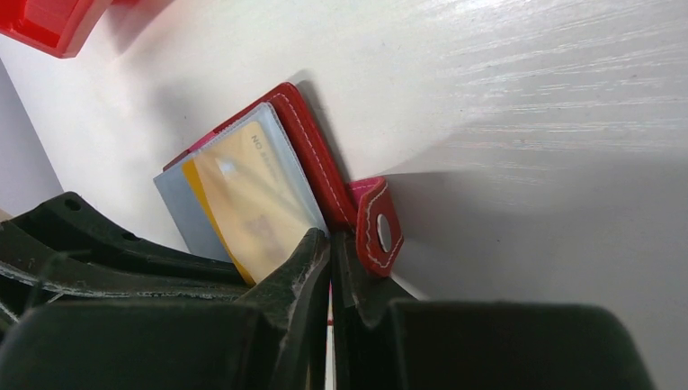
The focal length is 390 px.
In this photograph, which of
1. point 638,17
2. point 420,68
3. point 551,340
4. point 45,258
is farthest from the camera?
point 45,258

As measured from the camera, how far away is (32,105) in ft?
1.565

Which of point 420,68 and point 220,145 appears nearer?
point 420,68

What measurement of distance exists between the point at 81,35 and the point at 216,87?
3.24 inches

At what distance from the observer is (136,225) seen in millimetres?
356

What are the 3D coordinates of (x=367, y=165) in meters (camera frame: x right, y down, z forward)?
(0.008, -0.010, 0.133)

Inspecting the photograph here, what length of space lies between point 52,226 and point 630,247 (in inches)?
8.68

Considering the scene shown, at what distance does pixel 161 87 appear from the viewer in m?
0.216

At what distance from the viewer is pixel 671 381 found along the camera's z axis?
9.3cm

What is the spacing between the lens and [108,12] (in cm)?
22.7

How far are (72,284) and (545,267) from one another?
0.174m

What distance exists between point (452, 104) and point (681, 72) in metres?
0.046

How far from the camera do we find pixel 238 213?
0.166 m

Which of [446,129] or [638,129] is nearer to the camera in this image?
[638,129]

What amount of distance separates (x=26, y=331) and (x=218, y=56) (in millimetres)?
156

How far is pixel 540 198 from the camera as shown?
9.8 centimetres

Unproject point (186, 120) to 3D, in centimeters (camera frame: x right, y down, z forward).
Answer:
(-8.6, -4.1, 21.0)

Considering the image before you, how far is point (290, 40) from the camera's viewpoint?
0.443 feet

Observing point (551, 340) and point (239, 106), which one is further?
point (239, 106)

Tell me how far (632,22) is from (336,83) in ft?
0.261

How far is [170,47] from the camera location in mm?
193

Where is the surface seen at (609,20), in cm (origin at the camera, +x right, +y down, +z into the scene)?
(5.2, -3.4, 7.5)

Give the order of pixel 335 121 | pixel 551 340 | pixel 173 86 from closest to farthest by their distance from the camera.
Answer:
1. pixel 551 340
2. pixel 335 121
3. pixel 173 86
